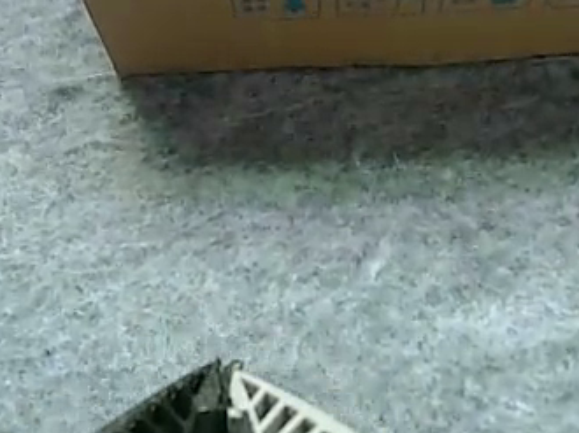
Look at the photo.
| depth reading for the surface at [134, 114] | 19.3 centimeters |
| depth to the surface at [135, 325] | 17.1 centimeters |
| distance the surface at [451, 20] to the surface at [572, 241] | 5.4 centimeters |
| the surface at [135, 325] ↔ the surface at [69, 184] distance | 4.0 centimeters |
